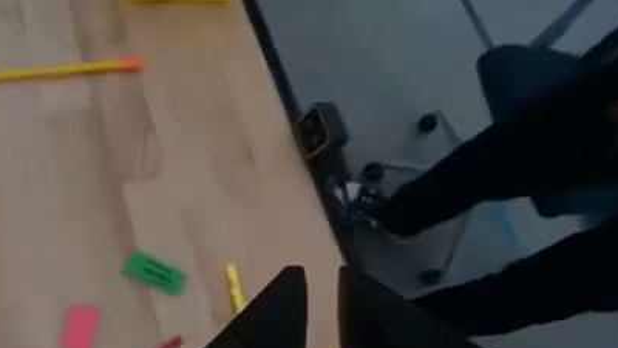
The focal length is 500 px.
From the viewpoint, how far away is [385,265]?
159.5cm

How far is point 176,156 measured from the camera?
47.5 cm

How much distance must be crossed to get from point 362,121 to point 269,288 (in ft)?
5.805

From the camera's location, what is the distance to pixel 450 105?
2.124 metres

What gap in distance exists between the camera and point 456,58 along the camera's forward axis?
7.558ft

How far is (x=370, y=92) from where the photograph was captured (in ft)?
6.322

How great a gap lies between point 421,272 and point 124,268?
137.1 centimetres

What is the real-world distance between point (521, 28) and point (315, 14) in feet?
4.242

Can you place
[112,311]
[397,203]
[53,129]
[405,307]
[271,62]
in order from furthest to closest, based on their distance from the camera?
[397,203] > [271,62] > [53,129] > [112,311] > [405,307]

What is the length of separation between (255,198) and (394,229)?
108.1 cm

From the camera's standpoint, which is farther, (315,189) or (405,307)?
(315,189)

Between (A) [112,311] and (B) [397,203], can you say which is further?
(B) [397,203]

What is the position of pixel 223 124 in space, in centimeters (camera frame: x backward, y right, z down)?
(-51.8, -8.9, -5.0)

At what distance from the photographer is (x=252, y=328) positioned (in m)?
0.073

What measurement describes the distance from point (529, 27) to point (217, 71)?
2.607 metres

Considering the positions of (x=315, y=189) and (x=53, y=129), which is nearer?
(x=53, y=129)

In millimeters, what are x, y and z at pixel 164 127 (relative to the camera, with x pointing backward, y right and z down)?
(-484, -141, -45)

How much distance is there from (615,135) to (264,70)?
0.676 m

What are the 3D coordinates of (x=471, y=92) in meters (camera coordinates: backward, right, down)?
(-2.241, 0.706, -0.353)

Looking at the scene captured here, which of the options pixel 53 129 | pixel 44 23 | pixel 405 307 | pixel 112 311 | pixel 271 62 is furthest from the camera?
pixel 271 62

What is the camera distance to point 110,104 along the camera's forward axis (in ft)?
1.532

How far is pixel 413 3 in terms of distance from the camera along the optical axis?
2.326 m

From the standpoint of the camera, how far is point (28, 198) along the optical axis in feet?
1.288
